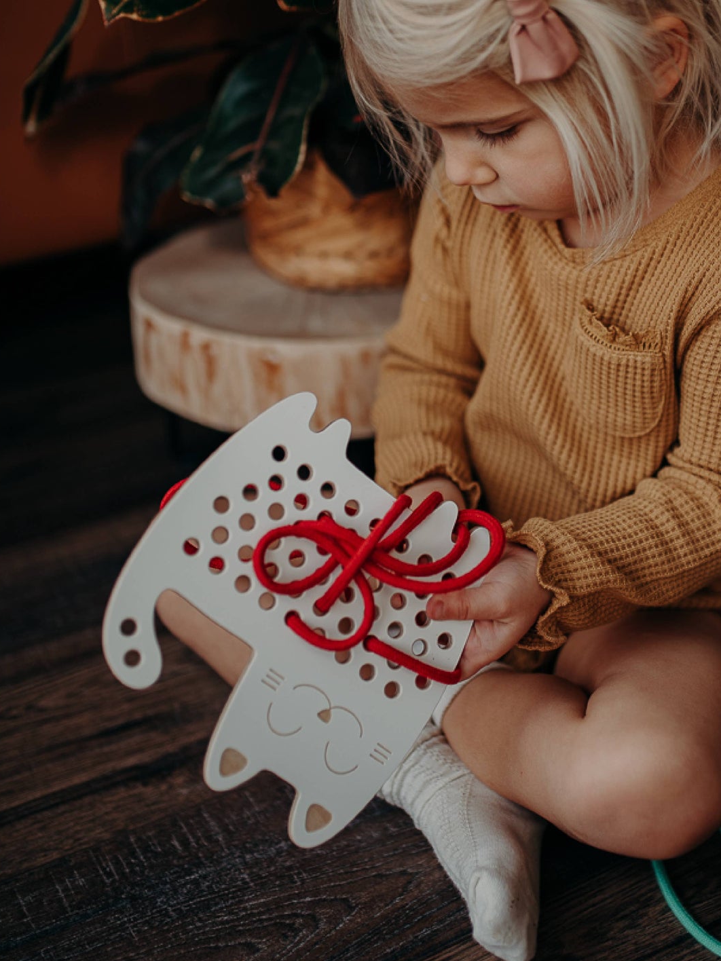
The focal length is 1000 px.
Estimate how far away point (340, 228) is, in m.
1.188
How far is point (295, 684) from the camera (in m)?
0.661
